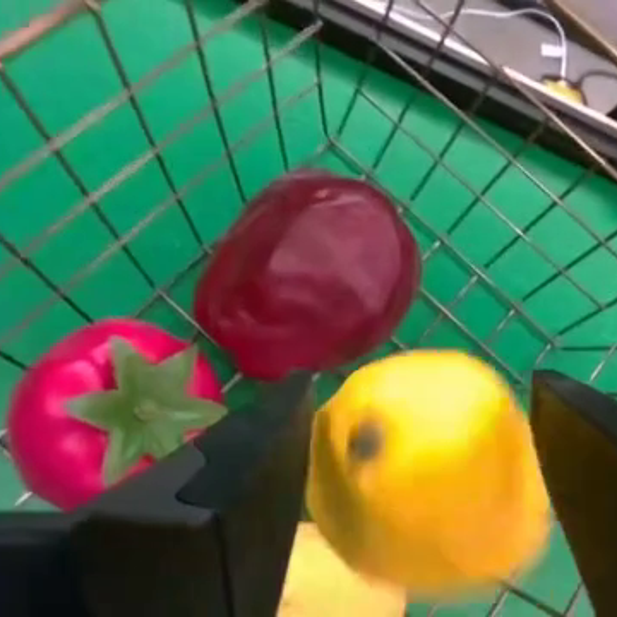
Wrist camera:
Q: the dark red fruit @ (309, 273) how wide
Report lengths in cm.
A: ~8.1 cm.
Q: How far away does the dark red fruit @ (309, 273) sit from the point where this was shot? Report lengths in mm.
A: ~193 mm.
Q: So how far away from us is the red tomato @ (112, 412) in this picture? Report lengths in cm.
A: ~17.0 cm.
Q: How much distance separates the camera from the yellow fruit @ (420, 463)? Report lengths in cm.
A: ~9.7 cm.
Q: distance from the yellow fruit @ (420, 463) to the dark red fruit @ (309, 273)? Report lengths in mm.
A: ~109 mm.
